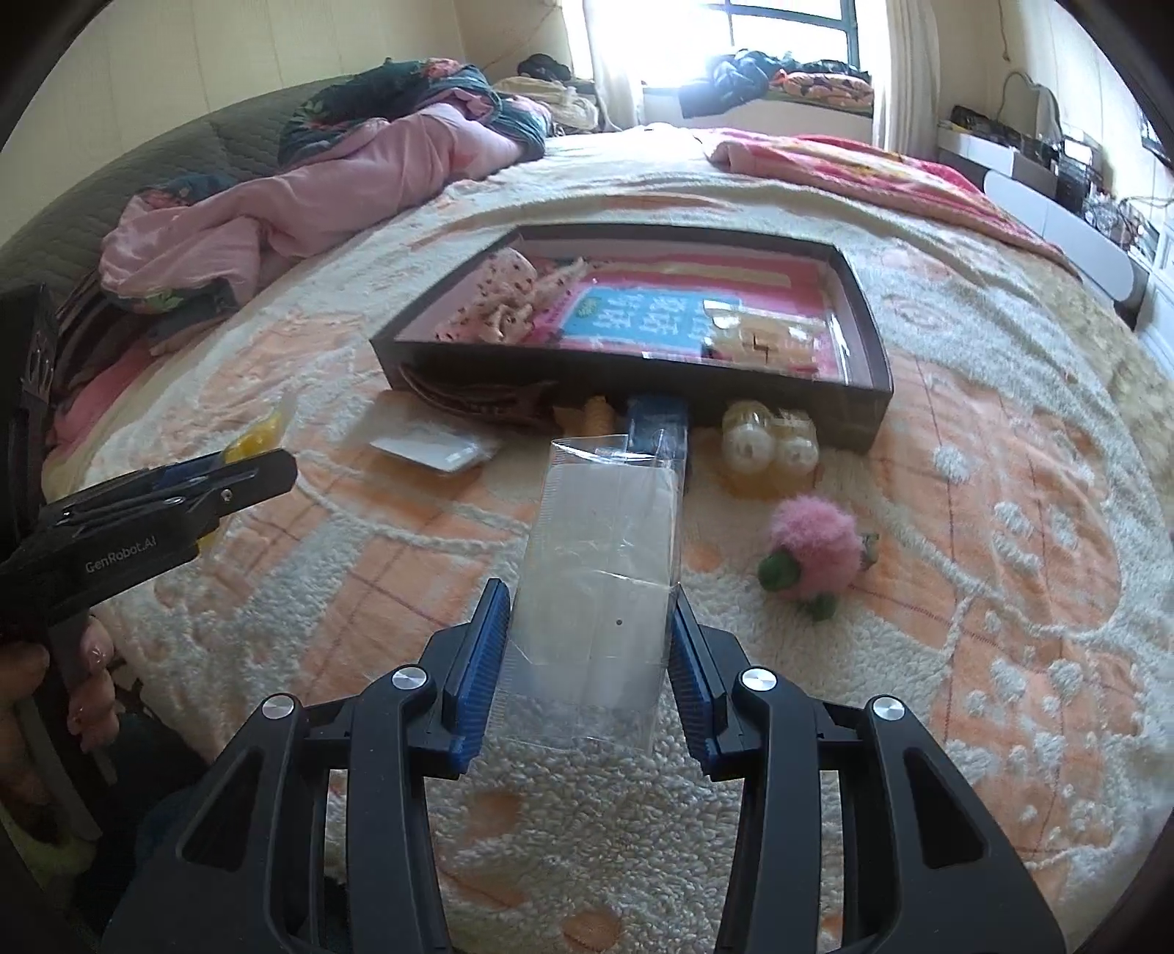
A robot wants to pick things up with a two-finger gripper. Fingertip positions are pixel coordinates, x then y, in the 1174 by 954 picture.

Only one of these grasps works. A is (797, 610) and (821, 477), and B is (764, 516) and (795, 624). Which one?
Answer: B

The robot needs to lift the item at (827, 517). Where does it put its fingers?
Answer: [[737, 531], [871, 602]]

